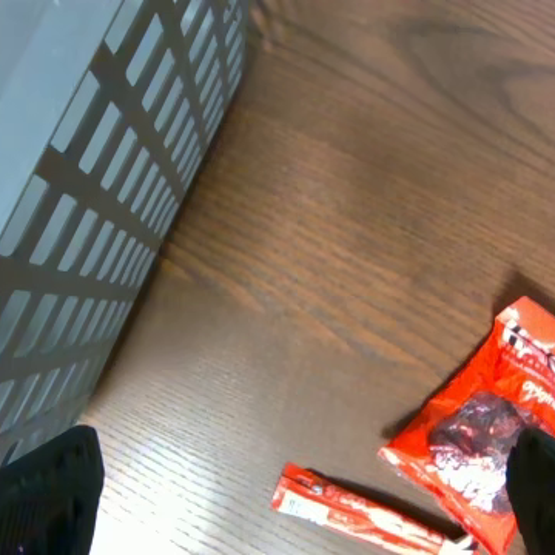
What is the distance between the camera and the red snack bag at pixel 538,380? [millimetres] Number only.
=> 348
Measure the gap from the fingertips to the grey plastic basket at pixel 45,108. [millimetres] Number only.
=> 100
Compute the lateral displacement of the red snack bag at pixel 538,380 from the center of the fingertips. [millimetres] Number only. Positive means right.
=> +166
